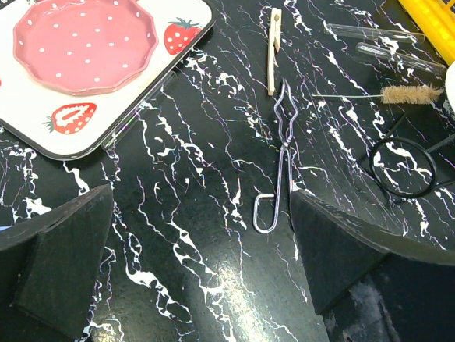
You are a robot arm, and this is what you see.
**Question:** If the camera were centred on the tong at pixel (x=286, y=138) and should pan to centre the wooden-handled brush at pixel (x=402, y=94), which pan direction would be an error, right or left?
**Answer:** left

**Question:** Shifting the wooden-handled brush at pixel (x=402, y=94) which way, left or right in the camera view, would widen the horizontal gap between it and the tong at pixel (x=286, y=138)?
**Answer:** right

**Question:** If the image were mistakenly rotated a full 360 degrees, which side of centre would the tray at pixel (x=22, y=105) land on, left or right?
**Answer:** left

